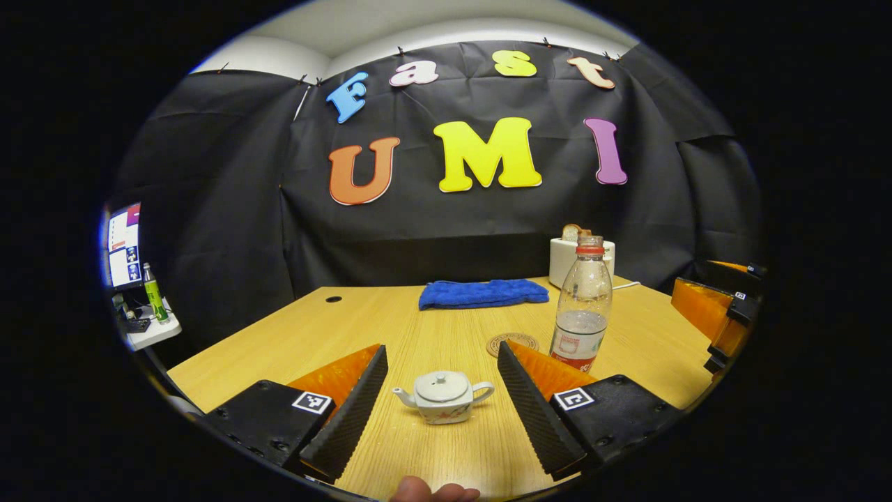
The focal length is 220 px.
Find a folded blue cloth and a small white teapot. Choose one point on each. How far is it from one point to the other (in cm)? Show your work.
Folded blue cloth: at (483, 293), depth ≈ 56.1 cm
Small white teapot: at (444, 397), depth ≈ 16.2 cm
Difference across the image ≈ 10.6 cm
Depth difference = 56.1 - 16.2 = 39.9 cm
Total distance = √(difference across the image² + depth difference²) = √(10.6² + 39.9²) = 41.3 cm
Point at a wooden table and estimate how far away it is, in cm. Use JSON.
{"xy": [418, 335], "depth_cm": 40.5}
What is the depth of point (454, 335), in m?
0.40
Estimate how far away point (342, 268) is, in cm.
78.1
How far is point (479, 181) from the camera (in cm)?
67.8
